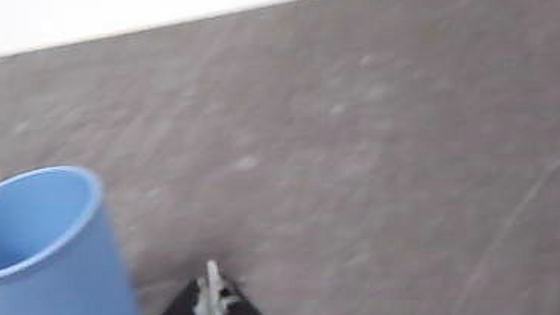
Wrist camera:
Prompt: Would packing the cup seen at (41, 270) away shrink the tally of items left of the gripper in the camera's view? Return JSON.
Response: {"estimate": "yes"}

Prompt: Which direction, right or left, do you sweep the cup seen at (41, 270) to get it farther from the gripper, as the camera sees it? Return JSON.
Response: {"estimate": "left"}

